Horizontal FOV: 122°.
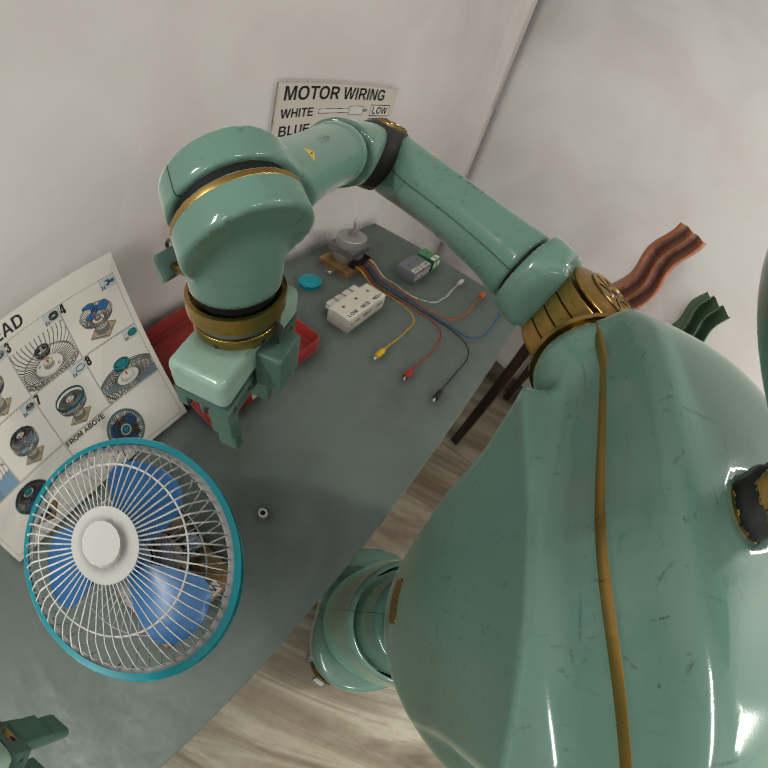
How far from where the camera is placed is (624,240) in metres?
1.149

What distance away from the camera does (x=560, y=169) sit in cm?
120.9

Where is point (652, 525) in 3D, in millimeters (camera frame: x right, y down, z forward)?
(115, 60, 116)

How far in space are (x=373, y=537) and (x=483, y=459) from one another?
3.604ft

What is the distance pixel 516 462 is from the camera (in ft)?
0.796

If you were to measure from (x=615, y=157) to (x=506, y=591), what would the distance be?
1550 mm

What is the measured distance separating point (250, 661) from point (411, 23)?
4.320 ft

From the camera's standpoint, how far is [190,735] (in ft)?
0.869

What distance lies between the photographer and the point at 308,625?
3.381ft

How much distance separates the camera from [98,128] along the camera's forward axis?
11.54 inches

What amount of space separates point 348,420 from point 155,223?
19.81 inches

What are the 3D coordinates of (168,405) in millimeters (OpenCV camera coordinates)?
(-364, 36, 532)

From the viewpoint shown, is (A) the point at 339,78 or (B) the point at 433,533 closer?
(B) the point at 433,533

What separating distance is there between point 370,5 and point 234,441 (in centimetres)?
87.5

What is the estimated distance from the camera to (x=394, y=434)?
65.3 centimetres

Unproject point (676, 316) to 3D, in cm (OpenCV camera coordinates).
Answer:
(118.1, -27.3, 109.9)

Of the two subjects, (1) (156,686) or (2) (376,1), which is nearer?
(1) (156,686)

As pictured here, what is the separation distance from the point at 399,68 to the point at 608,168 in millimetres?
930

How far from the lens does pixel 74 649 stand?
0.193 meters

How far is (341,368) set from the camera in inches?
28.20

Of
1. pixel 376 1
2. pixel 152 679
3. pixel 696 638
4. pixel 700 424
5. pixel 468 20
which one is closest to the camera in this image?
pixel 696 638

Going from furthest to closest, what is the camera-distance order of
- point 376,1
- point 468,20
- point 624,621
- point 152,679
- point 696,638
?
point 468,20
point 376,1
point 152,679
point 624,621
point 696,638

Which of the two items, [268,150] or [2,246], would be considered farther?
[2,246]
